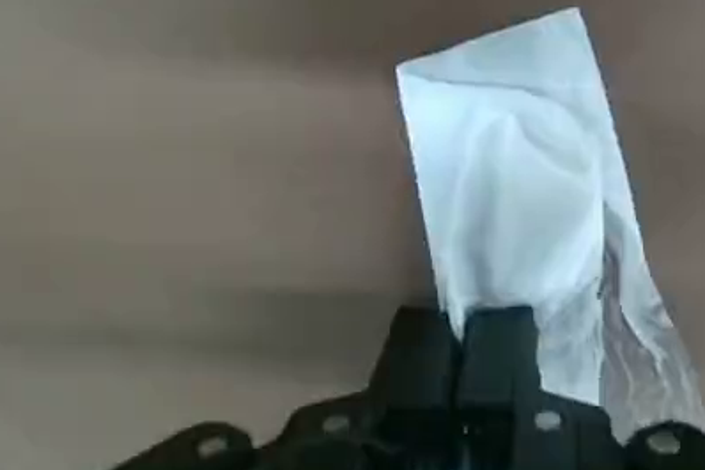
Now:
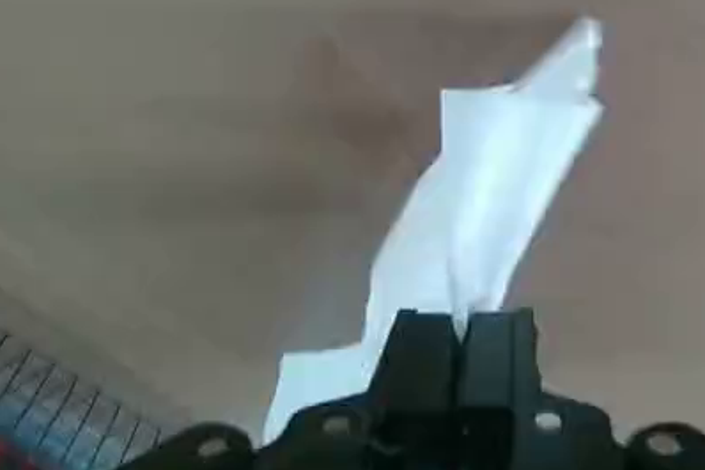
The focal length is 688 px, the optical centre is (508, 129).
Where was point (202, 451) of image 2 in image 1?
on the gripper
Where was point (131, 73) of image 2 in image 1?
[259, 280]
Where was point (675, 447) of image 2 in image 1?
on the gripper
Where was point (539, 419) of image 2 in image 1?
on the gripper
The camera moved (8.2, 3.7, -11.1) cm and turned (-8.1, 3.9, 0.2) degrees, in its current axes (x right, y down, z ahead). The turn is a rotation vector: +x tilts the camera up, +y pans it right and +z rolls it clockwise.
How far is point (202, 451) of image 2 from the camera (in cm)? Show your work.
Same point in image 1: it moves with the camera, so can't triangulate
Depth by eye ≈ 9.4 cm
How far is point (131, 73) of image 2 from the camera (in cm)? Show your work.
Same point in image 1: (259, 280)
Lens distortion: small
With the camera's turn undone = (259, 280) rotated by (8.1, -3.9, -0.2) degrees = (211, 184)
Disparity in y = 184 - 73 = 111 px
Pixels from centre = 184 - 129 = 55 px
Depth = (focal length · move down - pixels from centre · move ahead) / disparity = (688 · 3.7 - 55 · (-11.1)) / 111 = (2545.6 - (-610.5)) / 111 = 3156.1 / 111 = 28.4 cm
